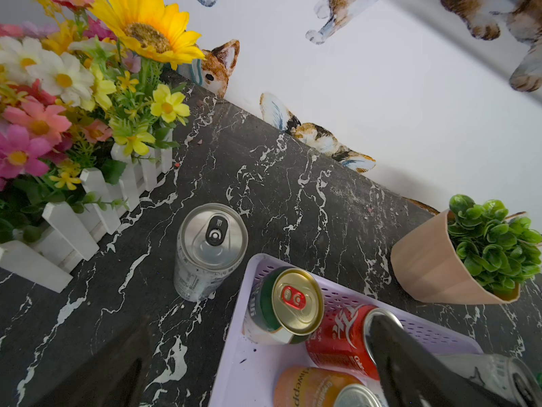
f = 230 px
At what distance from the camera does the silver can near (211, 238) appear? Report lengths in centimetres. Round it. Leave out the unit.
18

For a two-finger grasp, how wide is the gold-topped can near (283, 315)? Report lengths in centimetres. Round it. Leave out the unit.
7

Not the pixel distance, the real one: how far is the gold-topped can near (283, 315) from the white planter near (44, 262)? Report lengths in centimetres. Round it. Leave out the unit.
21

